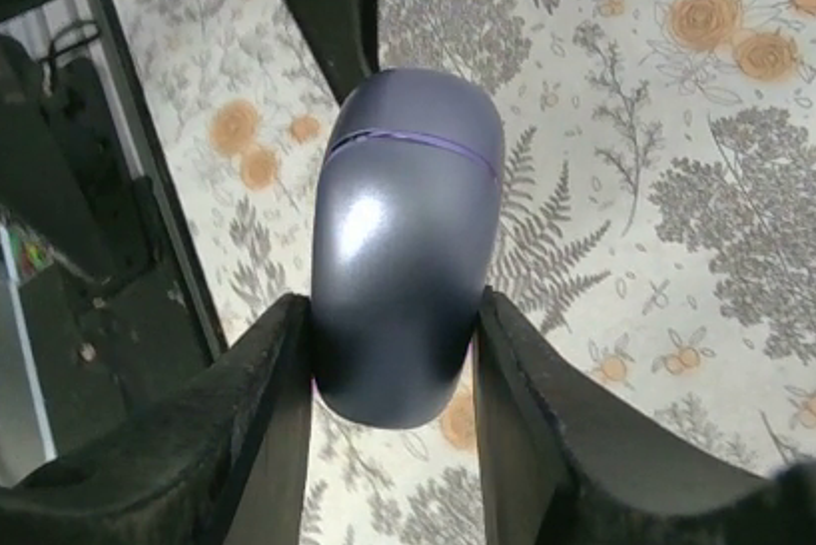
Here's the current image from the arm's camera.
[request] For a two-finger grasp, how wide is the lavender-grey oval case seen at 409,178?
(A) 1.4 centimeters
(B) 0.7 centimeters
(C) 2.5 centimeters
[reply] C
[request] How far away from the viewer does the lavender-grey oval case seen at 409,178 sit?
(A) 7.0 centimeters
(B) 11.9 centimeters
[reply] B
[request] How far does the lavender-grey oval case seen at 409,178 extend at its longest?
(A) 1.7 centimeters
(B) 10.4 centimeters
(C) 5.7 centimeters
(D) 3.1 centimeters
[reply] C
